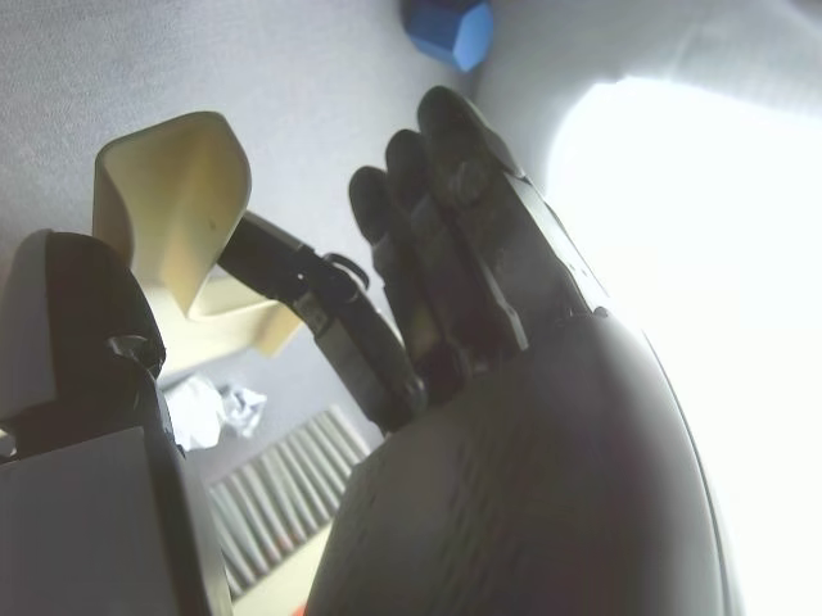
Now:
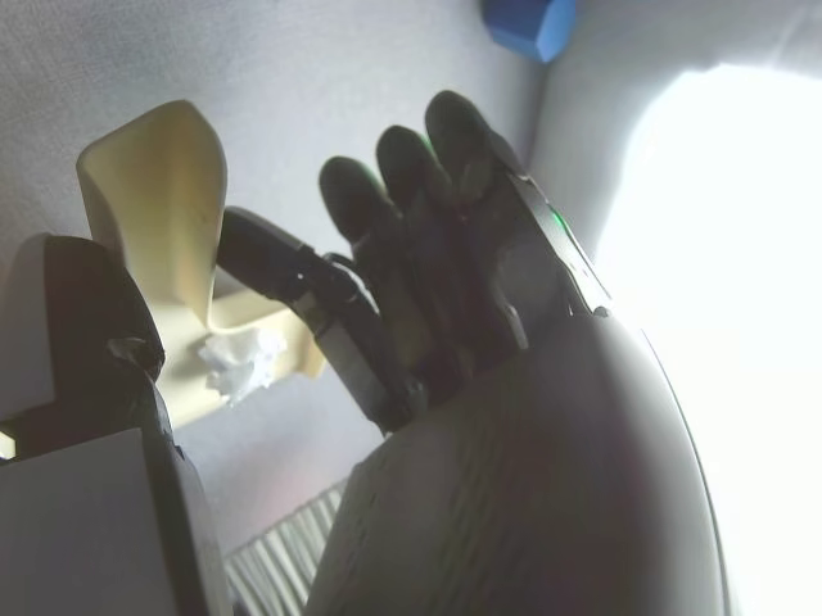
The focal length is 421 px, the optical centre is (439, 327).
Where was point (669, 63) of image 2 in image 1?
[583, 74]
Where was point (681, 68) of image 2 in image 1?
[593, 79]
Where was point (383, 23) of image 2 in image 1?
[298, 31]
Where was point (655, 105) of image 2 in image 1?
[573, 114]
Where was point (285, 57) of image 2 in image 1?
[196, 63]
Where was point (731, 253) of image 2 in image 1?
[649, 252]
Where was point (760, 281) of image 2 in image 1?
[676, 278]
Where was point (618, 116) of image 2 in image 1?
[541, 123]
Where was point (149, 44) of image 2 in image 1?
[48, 51]
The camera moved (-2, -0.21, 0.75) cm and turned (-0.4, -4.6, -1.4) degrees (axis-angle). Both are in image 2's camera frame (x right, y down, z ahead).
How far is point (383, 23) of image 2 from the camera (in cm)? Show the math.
Match in image 1: (298, 31)
Lens distortion: small
Without the rotation = (298, 31) rotated by (0.4, 4.6, 1.4) degrees = (341, 30)
Disparity in x = 341 - 383 = -42 px
Pixels from centre = 341 - 439 = -98 px
Depth = (focal length * move right - pixels from centre * move ahead) / disparity = (421 * (-2) - (-98) * 0.75) / (-42) = (-842 - (-73.5)) / (-42) = -768.5 / (-42) = 18.3 cm
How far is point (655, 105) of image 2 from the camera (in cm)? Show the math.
Match in image 1: (573, 114)
Lens distortion: small
Without the rotation = (573, 114) rotated by (0.4, 4.6, 1.4) degrees = (617, 108)
Disparity in x = 617 - 655 = -38 px
Pixels from centre = 617 - 439 = 178 px
Depth = (focal length * move right - pixels from centre * move ahead) / disparity = (421 * (-2) - 178 * 0.75) / (-38) = (-842 - 133.5) / (-38) = -975.5 / (-38) = 25.7 cm
